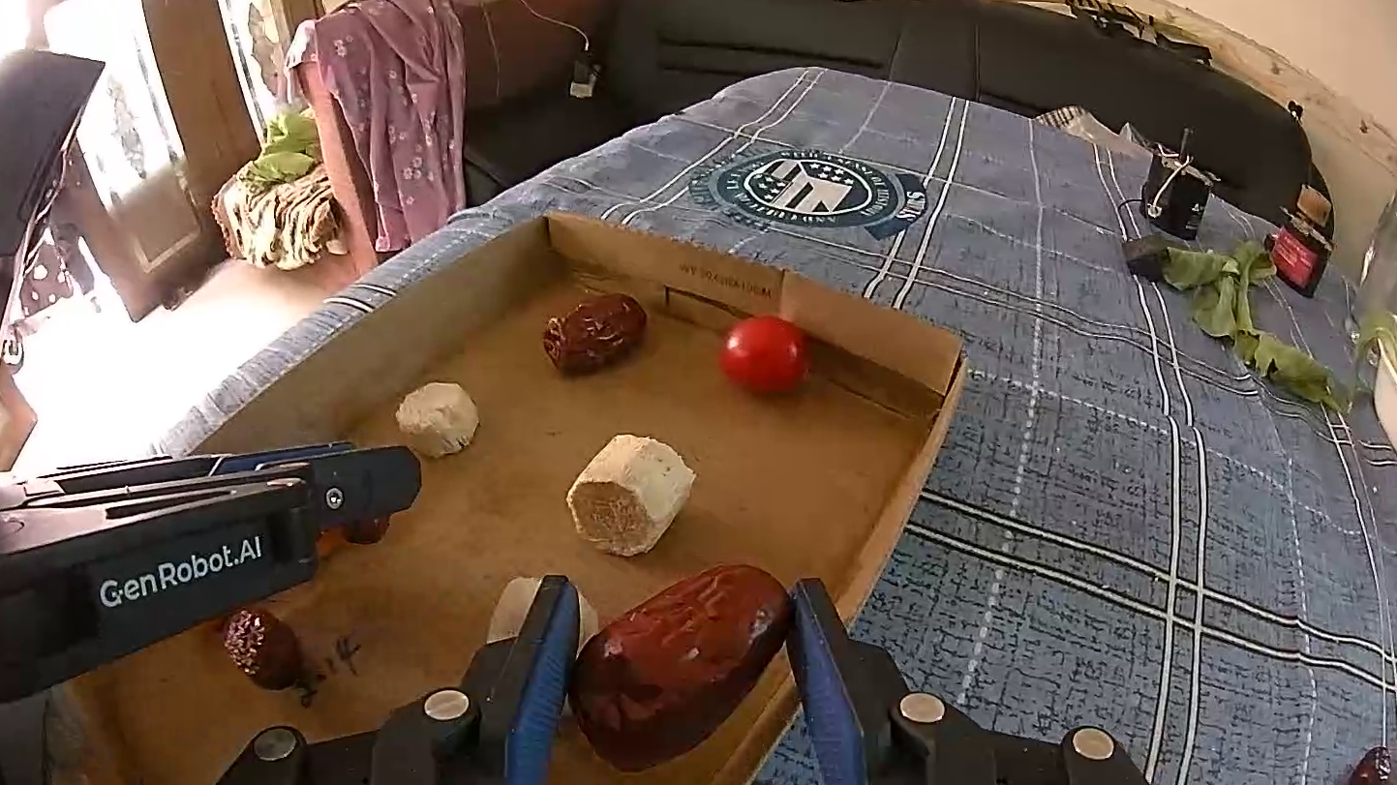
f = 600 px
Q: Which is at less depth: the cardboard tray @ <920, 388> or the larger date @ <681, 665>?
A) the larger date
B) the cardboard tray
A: A
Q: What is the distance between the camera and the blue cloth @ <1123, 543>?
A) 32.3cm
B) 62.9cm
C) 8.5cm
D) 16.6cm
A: D
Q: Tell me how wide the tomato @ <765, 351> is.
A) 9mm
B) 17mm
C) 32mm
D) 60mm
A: C
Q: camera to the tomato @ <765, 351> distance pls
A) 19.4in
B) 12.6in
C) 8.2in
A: C
